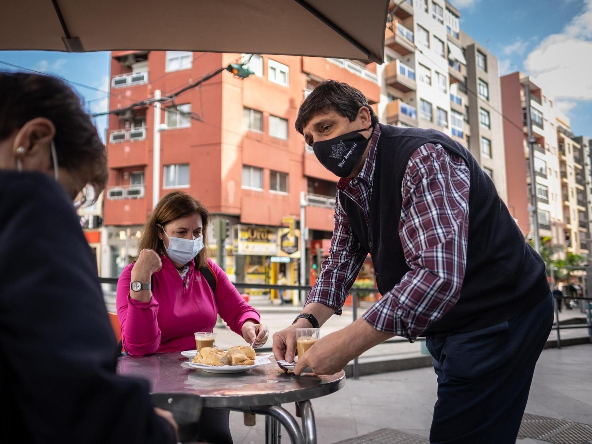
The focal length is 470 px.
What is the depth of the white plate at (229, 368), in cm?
170.5
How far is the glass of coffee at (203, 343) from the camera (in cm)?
206.6
